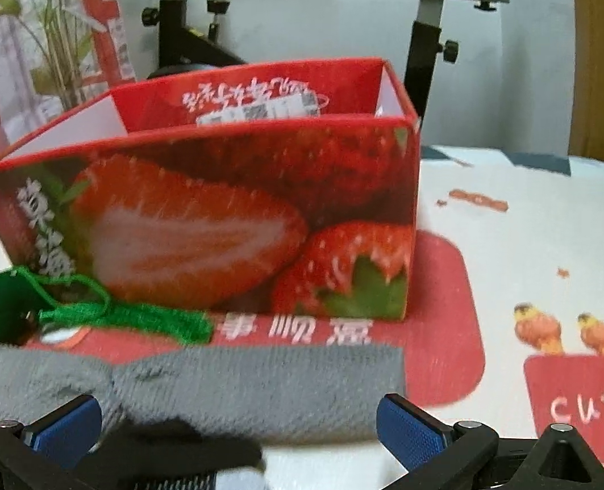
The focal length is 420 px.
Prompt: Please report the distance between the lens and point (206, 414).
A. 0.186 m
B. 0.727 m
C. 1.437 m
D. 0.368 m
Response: A.

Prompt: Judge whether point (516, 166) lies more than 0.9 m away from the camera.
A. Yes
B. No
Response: B.

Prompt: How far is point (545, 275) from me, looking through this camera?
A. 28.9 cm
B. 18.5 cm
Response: A.

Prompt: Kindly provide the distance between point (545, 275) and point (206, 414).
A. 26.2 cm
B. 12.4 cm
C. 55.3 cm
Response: A.

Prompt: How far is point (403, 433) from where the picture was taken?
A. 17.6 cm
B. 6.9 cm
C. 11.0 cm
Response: C.

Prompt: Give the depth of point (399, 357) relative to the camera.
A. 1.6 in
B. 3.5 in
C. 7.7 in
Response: C.

